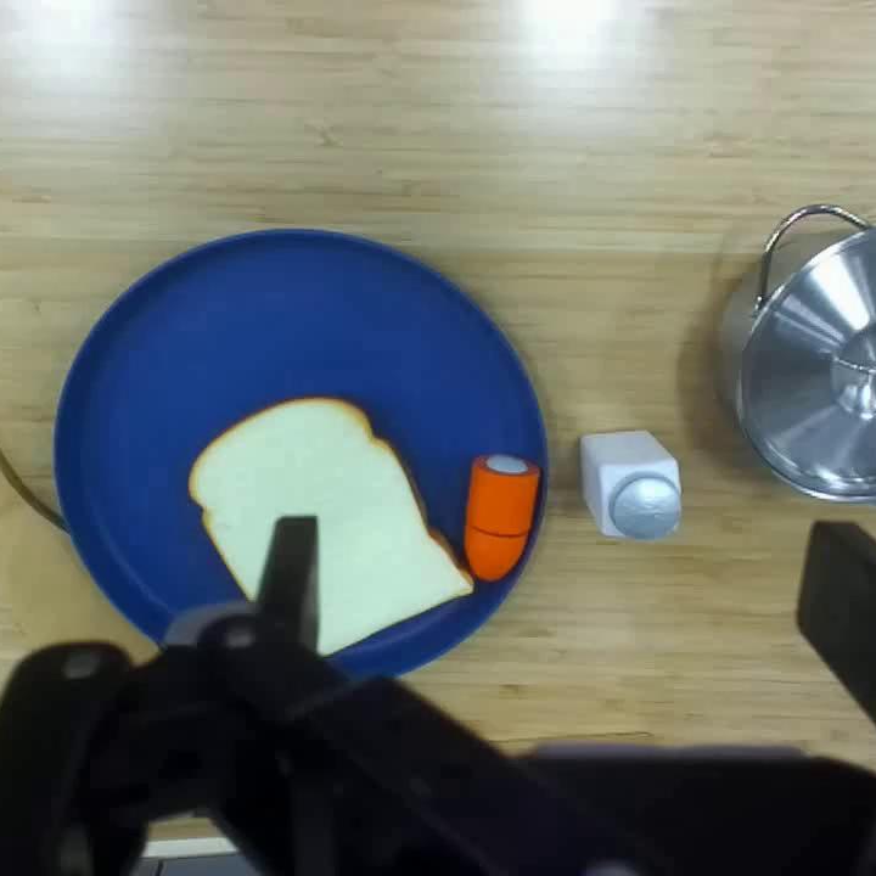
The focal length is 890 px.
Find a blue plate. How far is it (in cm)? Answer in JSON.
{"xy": [274, 318], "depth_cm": 43.9}
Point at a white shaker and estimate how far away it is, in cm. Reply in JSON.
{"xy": [630, 478], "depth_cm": 40.1}
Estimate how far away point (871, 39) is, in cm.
39.1
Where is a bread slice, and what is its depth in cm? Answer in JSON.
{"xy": [301, 460], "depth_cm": 44.1}
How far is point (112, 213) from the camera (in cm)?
42.0
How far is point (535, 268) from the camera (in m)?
0.43
